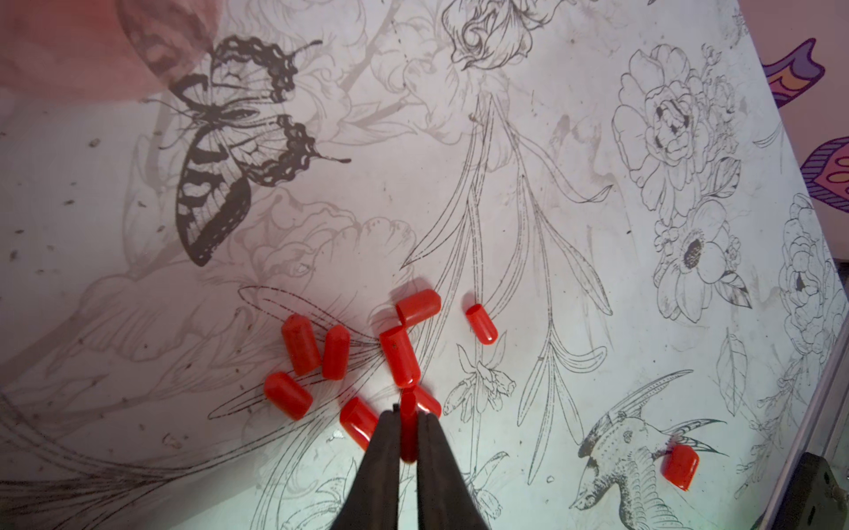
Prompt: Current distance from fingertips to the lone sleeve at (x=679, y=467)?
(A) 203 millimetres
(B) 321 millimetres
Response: (A)

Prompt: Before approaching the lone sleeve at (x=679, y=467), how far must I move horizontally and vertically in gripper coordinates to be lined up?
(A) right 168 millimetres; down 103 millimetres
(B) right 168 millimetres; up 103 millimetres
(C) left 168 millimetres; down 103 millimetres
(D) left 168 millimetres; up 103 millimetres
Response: (A)

